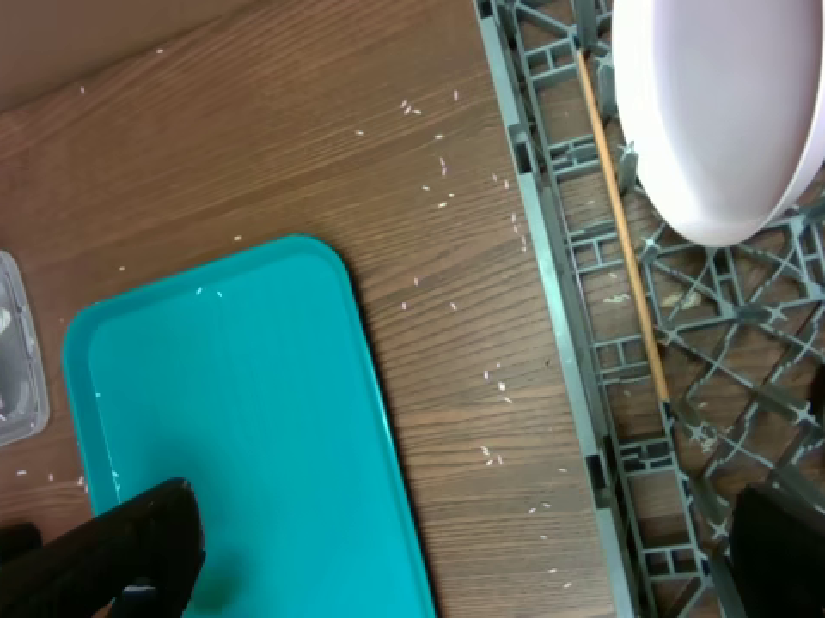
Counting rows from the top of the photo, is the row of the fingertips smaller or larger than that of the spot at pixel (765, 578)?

The row number is smaller for the fingertips.

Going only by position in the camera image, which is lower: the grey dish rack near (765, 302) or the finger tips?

The finger tips are lower in the camera image.

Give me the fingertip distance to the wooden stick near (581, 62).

It's 35.9 centimeters.

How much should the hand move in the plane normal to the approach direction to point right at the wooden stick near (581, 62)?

The sideways and vertical offset from the gripper's axis to the wooden stick near (581, 62) is 7.8 centimeters right and 6.6 centimeters up.

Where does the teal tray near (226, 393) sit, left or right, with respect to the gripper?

Left.

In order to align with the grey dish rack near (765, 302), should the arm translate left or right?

Right, I think.

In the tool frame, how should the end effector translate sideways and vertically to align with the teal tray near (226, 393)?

Aligning the claw with the teal tray near (226, 393) in the tool frame takes 20.9 centimeters left and 19.7 centimeters down.

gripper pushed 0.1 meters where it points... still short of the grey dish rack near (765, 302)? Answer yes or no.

yes

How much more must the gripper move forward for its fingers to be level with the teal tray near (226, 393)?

33.3 centimeters more.

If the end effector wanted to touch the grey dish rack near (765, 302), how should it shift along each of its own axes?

Shift 19.4 centimeters right, 7.7 centimeters down and 26.0 centimeters forward.

